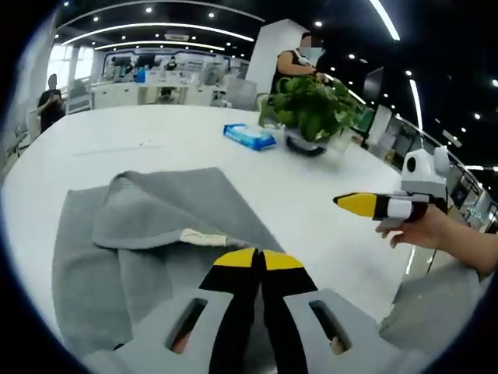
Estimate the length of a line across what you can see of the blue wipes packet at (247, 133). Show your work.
True size: about 17.6 cm
Edges: (228, 124), (273, 146)
Size in the image = sqrt((273 - 228)^2 + (146 - 124)^2) = 50 px
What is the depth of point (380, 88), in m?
1.037
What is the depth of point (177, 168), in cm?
32.6
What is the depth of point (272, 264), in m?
0.090
